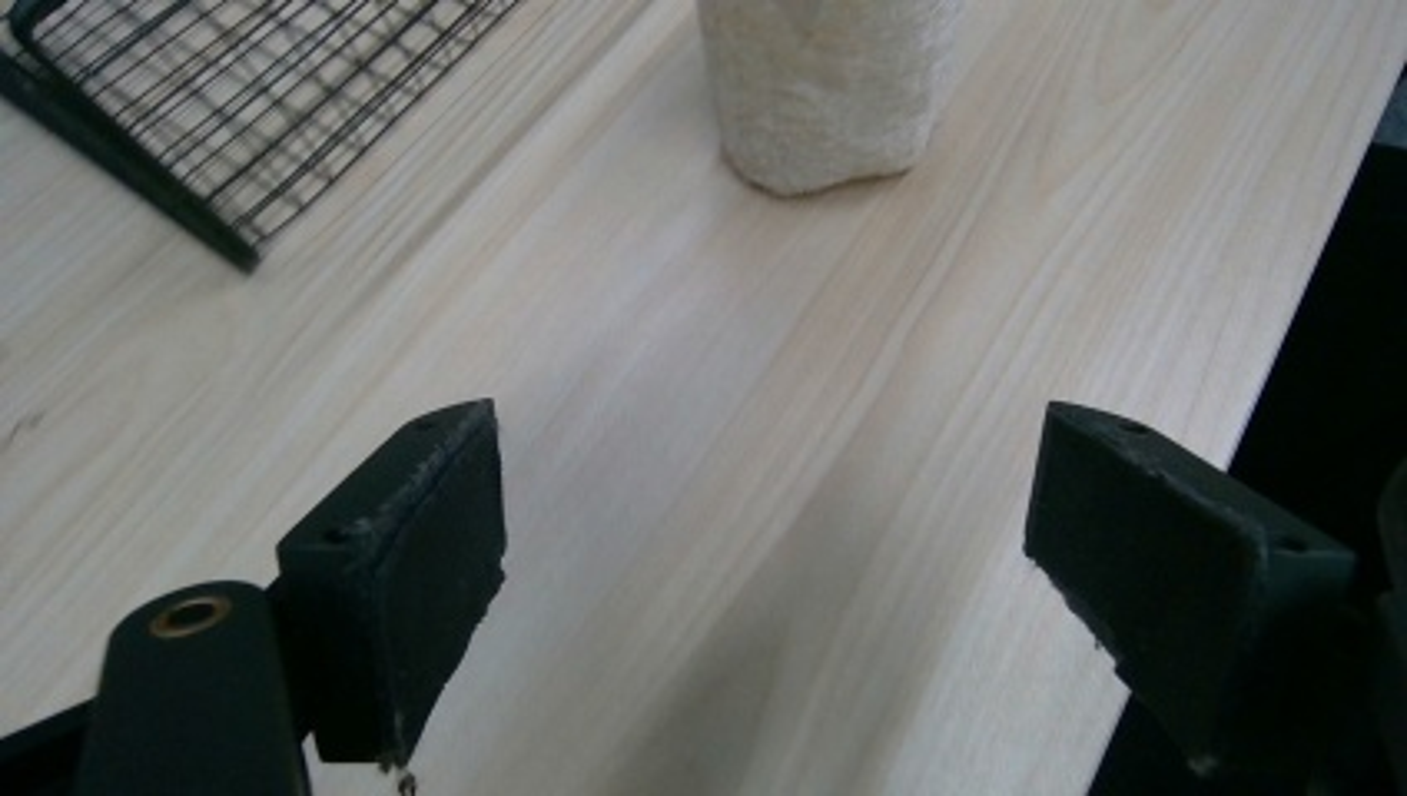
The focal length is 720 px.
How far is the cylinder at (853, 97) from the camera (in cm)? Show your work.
Real span: about 5.4 cm
Edge pixels: (715, 97), (934, 97)
Span in the image = 934 - 715 = 219 px
Depth = focal length * real span / span in the image = 720 * 5.4 / 219 = 17.8 cm
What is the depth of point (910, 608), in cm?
16.2
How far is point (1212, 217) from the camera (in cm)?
19.4
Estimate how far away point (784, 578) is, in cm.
16.7
